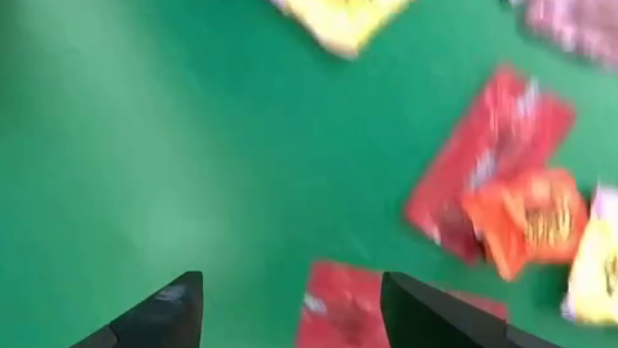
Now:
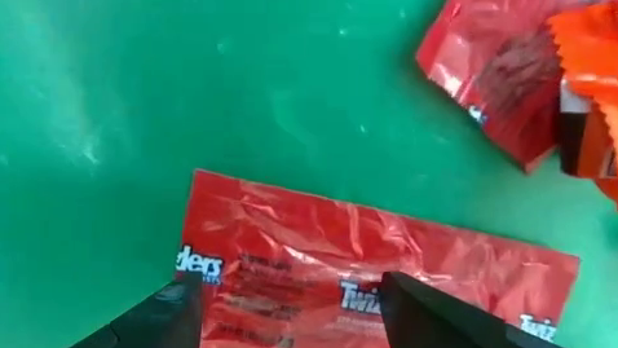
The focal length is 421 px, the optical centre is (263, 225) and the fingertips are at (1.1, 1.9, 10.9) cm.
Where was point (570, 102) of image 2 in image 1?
[477, 234]
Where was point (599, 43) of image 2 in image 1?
[480, 210]
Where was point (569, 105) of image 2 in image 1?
[477, 235]
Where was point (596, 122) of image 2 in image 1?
[486, 240]
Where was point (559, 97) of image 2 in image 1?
[474, 232]
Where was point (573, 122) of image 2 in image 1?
[480, 241]
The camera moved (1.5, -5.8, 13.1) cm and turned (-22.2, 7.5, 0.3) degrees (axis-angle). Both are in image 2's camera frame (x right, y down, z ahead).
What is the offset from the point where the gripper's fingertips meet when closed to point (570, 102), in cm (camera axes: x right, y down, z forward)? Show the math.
In image 1: (477, 234)
Lens distortion: small
Without the rotation = (477, 234) rotated by (22.2, -7.5, -0.3) degrees = (423, 67)
Parallax in x = 423 − 570 = -147 px
Pixels from centre = 423 − 263 = 160 px
Depth = (focal length × move right − pixels from centre × move ahead) / parallax = (421 × 1.5 − 160 × 13.1) / (-147) = (631.5 − 2096) / (-147) = -1464.5 / (-147) = 10.0 cm
Right of the camera = (x − centre x) × depth / focal length = (570 − 263) × 10.0 / 421 = 7.3 cm
Down from the camera = (y − centre y) × depth / focal length = (102 − 225) × 10.0 / 421 = -2.9 cm
From the fingertips = (right, down, depth) − fingertips = (7.3, -2.9, 10.0) − (1.1, 1.9, 10.9) = (6.2, -4.8, -0.9) cm
Is that point where the fingertips would close? no
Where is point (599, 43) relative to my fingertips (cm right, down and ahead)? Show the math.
In image 1: (480, 210)
Lens distortion: small
Without the rotation = (480, 210) rotated by (22.2, -7.5, -0.3) degrees = (430, 40)
Parallax in x = 430 − 599 = -169 px
Pixels from centre = 430 − 263 = 167 px
Depth = (focal length × move right − pixels from centre × move ahead) / parallax = (421 × 1.5 − 167 × 13.1) / (-169) = (631.5 − 2187.7) / (-169) = -1556.2 / (-169) = 9.2 cm
Right of the camera = (x − centre x) × depth / focal length = (599 − 263) × 9.2 / 421 = 7.3 cm
Down from the camera = (y − centre y) × depth / focal length = (43 − 225) × 9.2 / 421 = -4.0 cm
From the fingertips = (right, down, depth) − fingertips = (7.3, -4.0, 9.2) − (1.1, 1.9, 10.9) = (6.2, -5.9, -1.7) cm
Is that point where the fingertips would close? no
